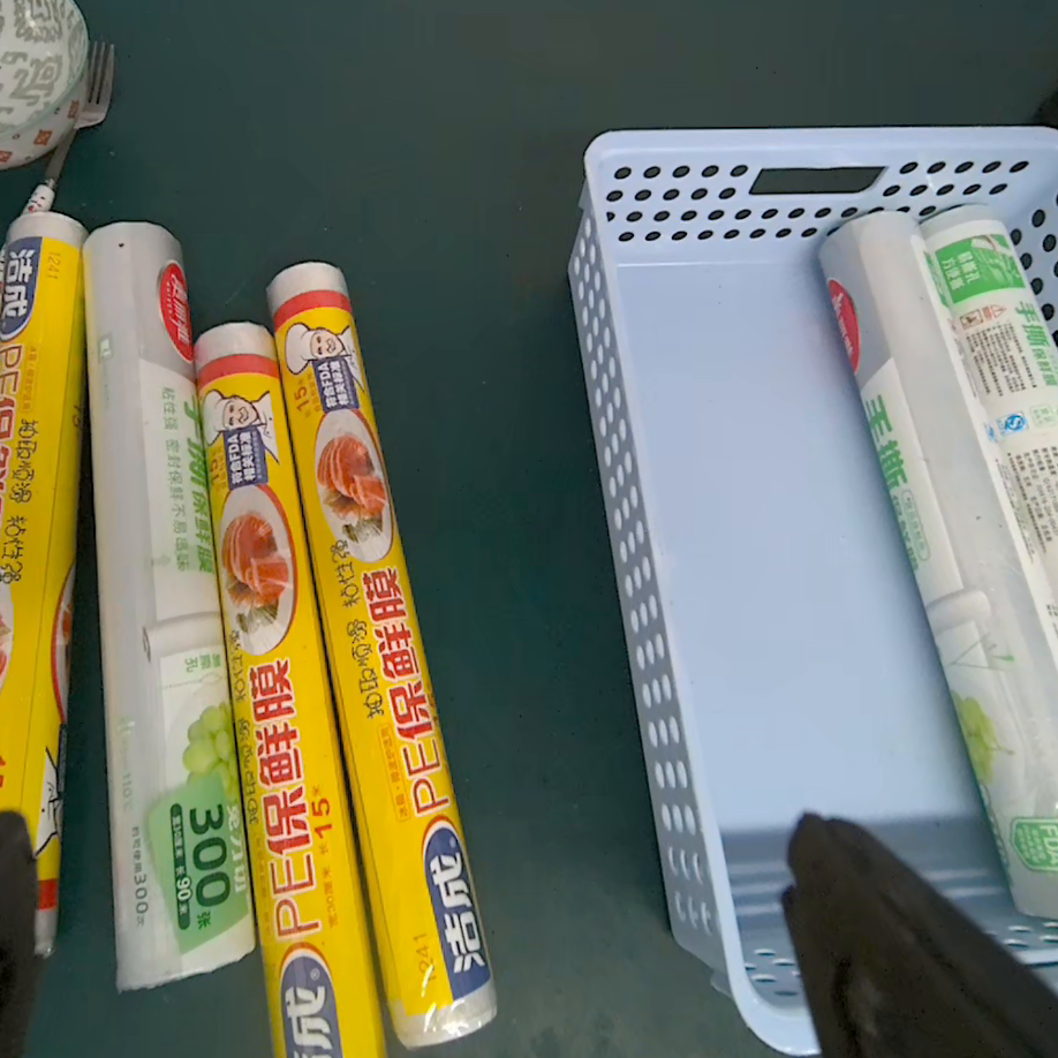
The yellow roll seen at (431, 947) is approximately 3.8 centimetres in width.
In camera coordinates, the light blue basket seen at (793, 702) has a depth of 34.5 centimetres.
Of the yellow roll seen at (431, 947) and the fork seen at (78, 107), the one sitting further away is the fork.
